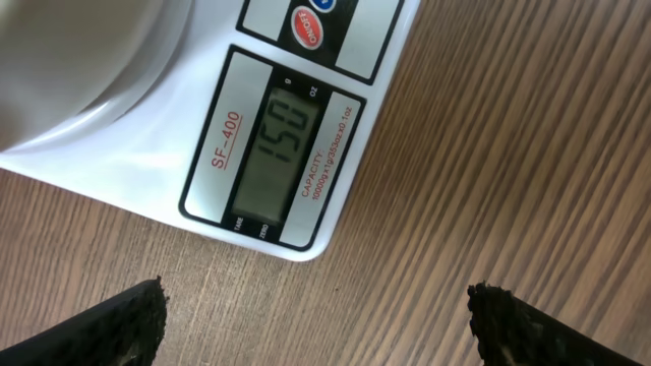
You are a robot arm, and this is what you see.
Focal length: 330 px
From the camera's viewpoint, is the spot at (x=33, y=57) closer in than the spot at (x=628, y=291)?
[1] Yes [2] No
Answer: 1
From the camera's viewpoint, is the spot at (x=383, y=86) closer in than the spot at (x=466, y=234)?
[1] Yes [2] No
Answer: 1
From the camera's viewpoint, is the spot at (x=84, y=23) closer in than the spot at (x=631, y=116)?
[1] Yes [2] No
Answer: 1
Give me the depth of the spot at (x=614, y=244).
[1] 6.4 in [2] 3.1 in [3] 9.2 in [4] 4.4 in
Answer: 1
